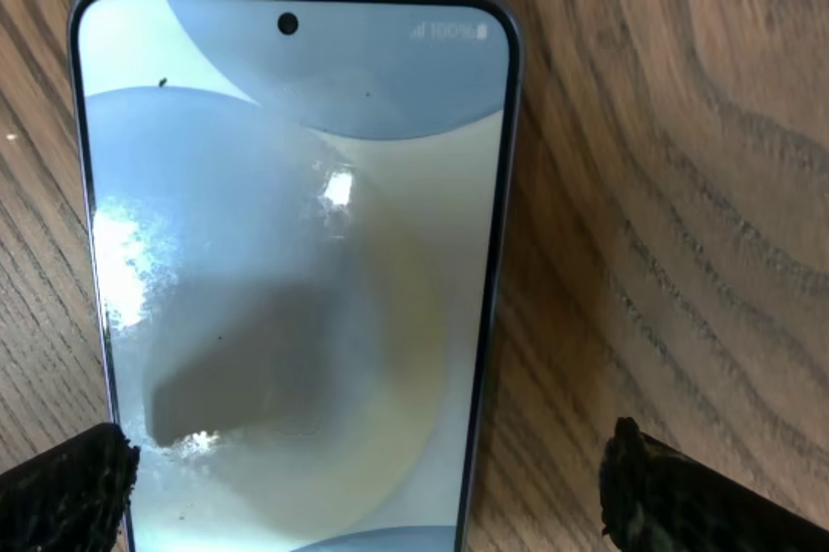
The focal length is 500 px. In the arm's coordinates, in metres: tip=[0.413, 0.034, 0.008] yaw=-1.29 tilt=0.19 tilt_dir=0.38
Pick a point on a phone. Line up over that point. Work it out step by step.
Phone: at (297, 124)
Going straight down, the gripper lands at: (370, 437)
Offset right in the picture: about -0.013 m
Offset up in the picture: about 0.060 m
Picture right, in the arm's axes = (cos(yaw), sin(yaw)) = (cos(-1.29), sin(-1.29)) = (0.277, -0.961)
Picture up, in the arm's axes = (-sin(yaw), cos(yaw)) = (0.961, 0.277)
Move = offset right * picture right + offset up * picture up = -0.013 * (0.277, -0.961) + 0.060 * (0.961, 0.277) = (0.054, 0.029) m
Target = tip + move = (0.413, 0.034) + (0.054, 0.029) = (0.467, 0.063) m
Length of the move = sqrt(0.054^2 + 0.029^2) = 0.061 m
Already lined up (within 0.02 m)? 0.061 >= 0.02, so no
